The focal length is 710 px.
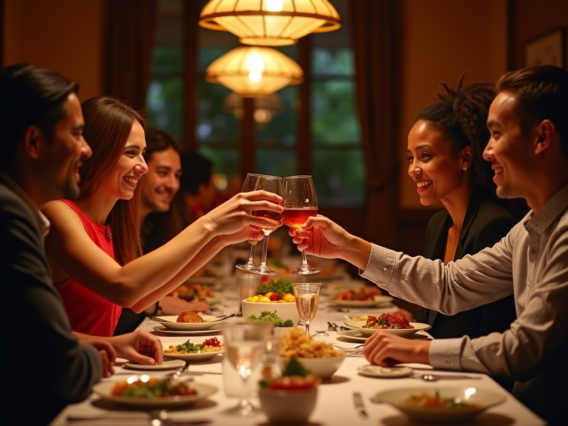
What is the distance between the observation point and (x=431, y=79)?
8086mm

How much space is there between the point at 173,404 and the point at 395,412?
1.60ft

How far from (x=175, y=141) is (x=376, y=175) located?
13.5 ft

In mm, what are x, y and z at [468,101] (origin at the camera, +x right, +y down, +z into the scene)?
(747, -451, 2877)

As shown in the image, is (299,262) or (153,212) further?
(299,262)

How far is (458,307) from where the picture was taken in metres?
2.59

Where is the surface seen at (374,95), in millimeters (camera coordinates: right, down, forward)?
(1032, -1342, 8109)

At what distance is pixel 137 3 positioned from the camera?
7.98 metres

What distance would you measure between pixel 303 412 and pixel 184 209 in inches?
148

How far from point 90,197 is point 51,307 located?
1028mm

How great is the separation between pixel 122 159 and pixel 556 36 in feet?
15.2

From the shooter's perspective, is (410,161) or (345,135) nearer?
(410,161)

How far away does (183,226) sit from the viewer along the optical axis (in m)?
4.97

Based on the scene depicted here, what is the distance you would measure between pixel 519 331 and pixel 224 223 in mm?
916

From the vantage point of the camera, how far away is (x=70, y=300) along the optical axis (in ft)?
7.98

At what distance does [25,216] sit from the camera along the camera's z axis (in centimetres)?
168

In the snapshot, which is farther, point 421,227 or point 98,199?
point 421,227

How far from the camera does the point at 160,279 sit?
2188mm

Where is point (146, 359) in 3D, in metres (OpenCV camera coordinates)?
(-0.38, 0.40, 1.97)

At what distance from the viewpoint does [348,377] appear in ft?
6.17

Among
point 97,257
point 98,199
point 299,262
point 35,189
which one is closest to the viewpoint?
point 35,189

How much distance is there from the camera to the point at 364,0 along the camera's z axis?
7.98 metres

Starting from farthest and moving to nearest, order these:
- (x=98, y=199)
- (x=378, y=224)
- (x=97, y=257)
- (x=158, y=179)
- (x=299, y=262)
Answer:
1. (x=378, y=224)
2. (x=299, y=262)
3. (x=158, y=179)
4. (x=98, y=199)
5. (x=97, y=257)
